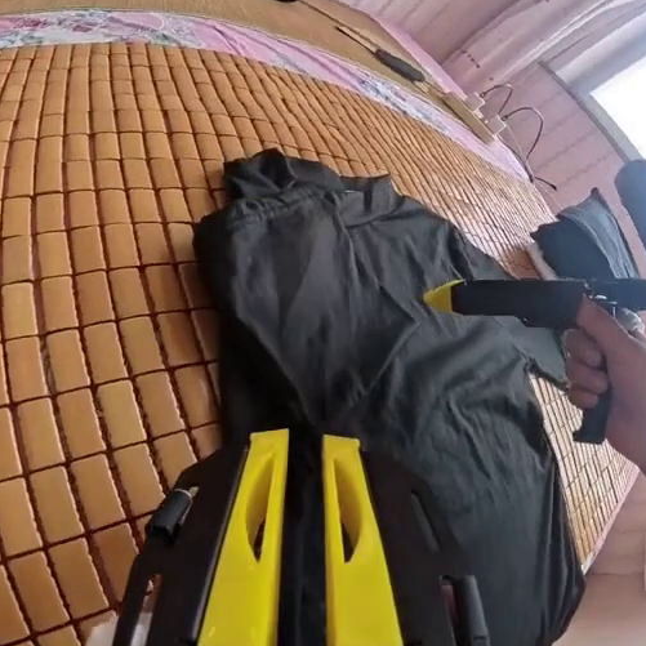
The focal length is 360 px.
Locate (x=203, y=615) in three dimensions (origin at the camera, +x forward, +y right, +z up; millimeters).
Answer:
(51, -23, -54)

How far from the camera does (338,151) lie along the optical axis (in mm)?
466

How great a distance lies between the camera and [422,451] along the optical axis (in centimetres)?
27.9

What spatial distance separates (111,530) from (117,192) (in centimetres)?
25.1

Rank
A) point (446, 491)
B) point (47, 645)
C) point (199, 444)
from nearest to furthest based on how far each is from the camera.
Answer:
1. point (47, 645)
2. point (199, 444)
3. point (446, 491)

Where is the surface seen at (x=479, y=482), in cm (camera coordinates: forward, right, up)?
(30.3, 15.2, -14.4)

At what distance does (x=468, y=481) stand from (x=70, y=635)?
330mm

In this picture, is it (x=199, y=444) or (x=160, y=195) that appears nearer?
(x=199, y=444)

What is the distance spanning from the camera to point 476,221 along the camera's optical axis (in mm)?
623

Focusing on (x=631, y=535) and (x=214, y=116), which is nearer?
(x=214, y=116)

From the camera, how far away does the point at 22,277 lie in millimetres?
194

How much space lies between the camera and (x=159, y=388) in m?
0.21

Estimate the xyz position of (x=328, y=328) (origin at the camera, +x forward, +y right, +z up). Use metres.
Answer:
(0.302, 0.004, -0.004)

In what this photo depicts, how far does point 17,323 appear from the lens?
0.18 m

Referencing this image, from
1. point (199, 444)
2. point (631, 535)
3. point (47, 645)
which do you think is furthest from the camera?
point (631, 535)

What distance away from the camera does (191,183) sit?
309mm

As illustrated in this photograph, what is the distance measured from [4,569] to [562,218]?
87.1 cm

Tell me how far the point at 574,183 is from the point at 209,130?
1717 millimetres

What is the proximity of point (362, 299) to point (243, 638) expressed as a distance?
31.1 centimetres

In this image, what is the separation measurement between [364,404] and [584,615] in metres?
1.81

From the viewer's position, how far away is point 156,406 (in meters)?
0.20

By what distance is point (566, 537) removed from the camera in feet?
1.16

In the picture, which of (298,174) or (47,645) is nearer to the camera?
(47,645)
